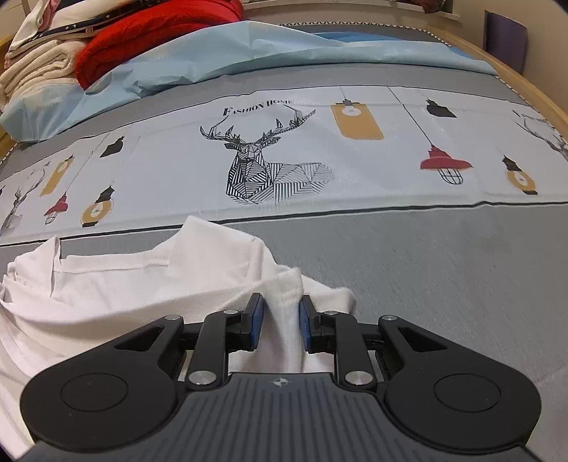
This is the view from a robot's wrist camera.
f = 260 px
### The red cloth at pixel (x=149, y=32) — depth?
Roughly 51.0cm from the viewpoint.

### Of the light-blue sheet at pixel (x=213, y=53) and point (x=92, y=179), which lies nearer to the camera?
Should be point (x=92, y=179).

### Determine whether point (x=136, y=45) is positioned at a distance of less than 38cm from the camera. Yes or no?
no

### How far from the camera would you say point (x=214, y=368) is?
Roughly 6.1cm from the viewpoint.

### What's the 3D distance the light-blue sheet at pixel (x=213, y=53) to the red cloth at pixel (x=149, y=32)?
My estimate is 23.2cm.

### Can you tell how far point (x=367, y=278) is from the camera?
20.7cm, roughly.

